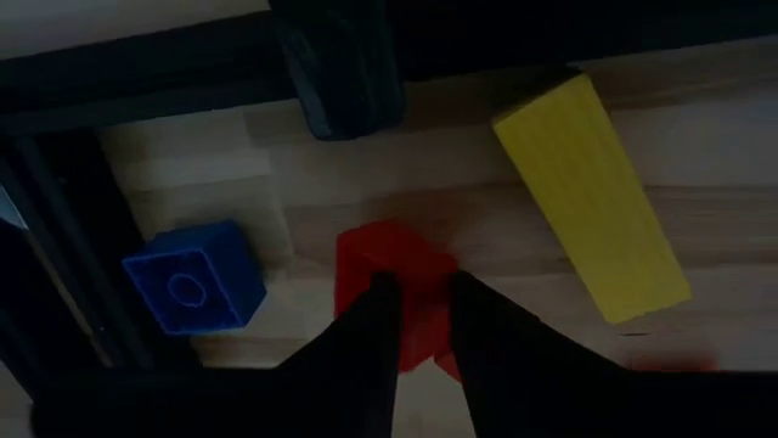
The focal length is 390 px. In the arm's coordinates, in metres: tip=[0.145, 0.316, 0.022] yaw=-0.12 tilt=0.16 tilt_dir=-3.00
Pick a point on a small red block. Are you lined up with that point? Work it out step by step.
Small red block: at (419, 258)
Where the gripper would land: (429, 283)
Gap right in the image ≈ -0.003 m
Gap up in the image ≈ 0.004 m
Image right, in the arm's axes = (cos(yaw), sin(yaw)) = (cos(-0.12), sin(-0.12)) = (0.993, -0.120)
Image up, in the arm's axes = (-sin(yaw), cos(yaw)) = (0.120, 0.993)
Move = gap right × image right + gap up × image up = -0.003 × (0.993, -0.120) + 0.004 × (0.120, 0.993) = (-0.002, 0.004) m
New position = tip + move = (0.145, 0.316) + (-0.002, 0.004) = (0.143, 0.320) m
Distance to move = √((-0.002)² + 0.004²) = 0.004 m
Lined up (within 0.02 m)? 0.004 < 0.02, so yes
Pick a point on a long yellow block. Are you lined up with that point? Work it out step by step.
Long yellow block: at (591, 194)
Where the gripper would land: (429, 283)
Gap right in the image ≈ 0.041 m
Gap up in the image ≈ 0.028 m
Image right, in the arm's axes = (cos(yaw), sin(yaw)) = (cos(-0.12), sin(-0.12)) = (0.993, -0.120)
Image up, in the arm's axes = (-sin(yaw), cos(yaw)) = (0.120, 0.993)
Move = gap right × image right + gap up × image up = 0.041 × (0.993, -0.120) + 0.028 × (0.120, 0.993) = (0.044, 0.023) m
New position = tip + move = (0.145, 0.316) + (0.044, 0.023) = (0.189, 0.339) m
Distance to move = √(0.044² + 0.023²) = 0.050 m
Lined up (within 0.02 m)? 0.050 ≥ 0.02, so no
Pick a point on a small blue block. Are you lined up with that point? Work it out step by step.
Small blue block: at (192, 290)
Where the gripper would land: (429, 283)
Gap right in the image ≈ -0.077 m
Gap up in the image ≈ -0.010 m
Image right, in the arm's axes = (cos(yaw), sin(yaw)) = (cos(-0.12), sin(-0.12)) = (0.993, -0.120)
Image up, in the arm's axes = (-sin(yaw), cos(yaw)) = (0.120, 0.993)
Move = gap right × image right + gap up × image up = -0.077 × (0.993, -0.120) + (-0.010) × (0.120, 0.993) = (-0.078, -0.001) m
New position = tip + move = (0.145, 0.316) + (-0.078, -0.001) = (0.067, 0.315) m
Distance to move = √((-0.078)² + (-0.001)²) = 0.078 m
Lined up (within 0.02 m)? 0.078 ≥ 0.02, so no
